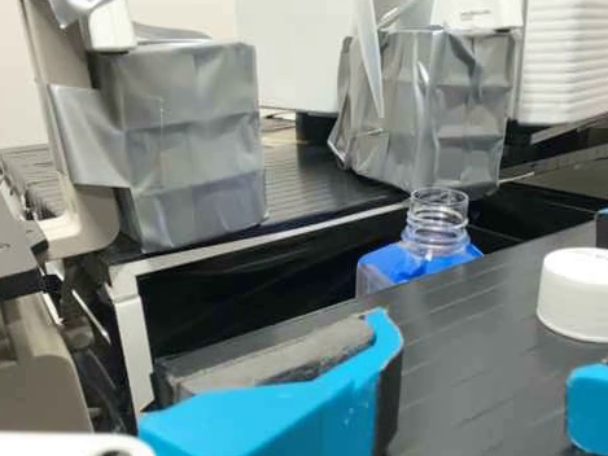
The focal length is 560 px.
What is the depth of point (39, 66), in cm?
30.3
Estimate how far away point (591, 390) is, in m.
0.152
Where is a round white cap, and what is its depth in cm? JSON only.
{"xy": [594, 288], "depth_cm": 21.3}
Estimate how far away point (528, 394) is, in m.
0.191
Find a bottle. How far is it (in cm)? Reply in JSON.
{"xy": [436, 245], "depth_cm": 31.2}
